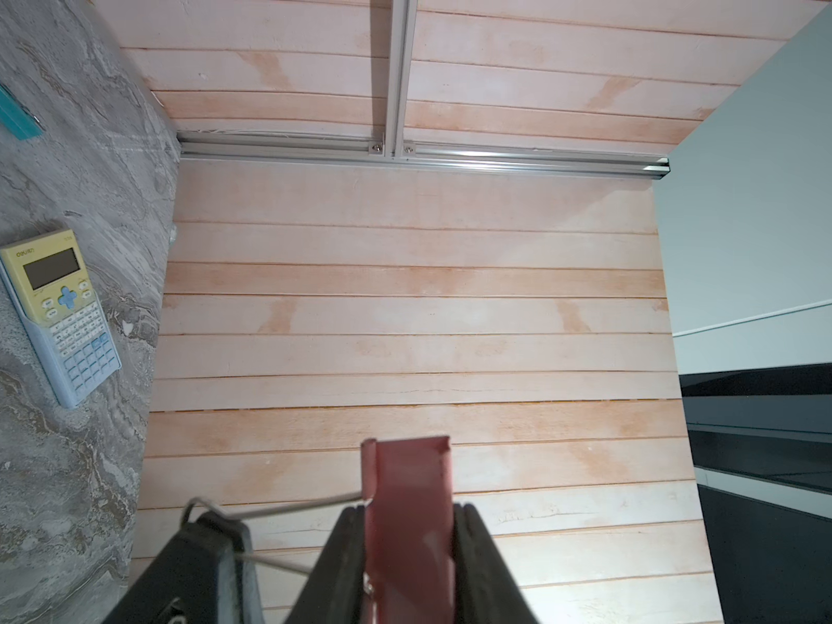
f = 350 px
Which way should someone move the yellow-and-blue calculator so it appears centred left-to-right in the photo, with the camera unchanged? Right.
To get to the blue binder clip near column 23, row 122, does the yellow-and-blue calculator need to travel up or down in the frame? Up.
